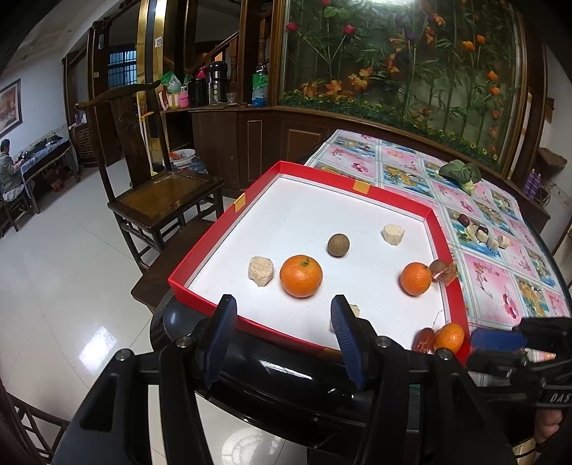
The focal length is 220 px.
Query: what depth is the brown round fruit near [338, 244] at
(in cm)
Result: 20.1 centimetres
Query: Any idea how wide the orange near [300, 272] is? (in cm)
Result: 3.1 centimetres
Query: Tell me the distance from the viewpoint to the orange near [300, 272]. (in cm)
Result: 15.8 centimetres
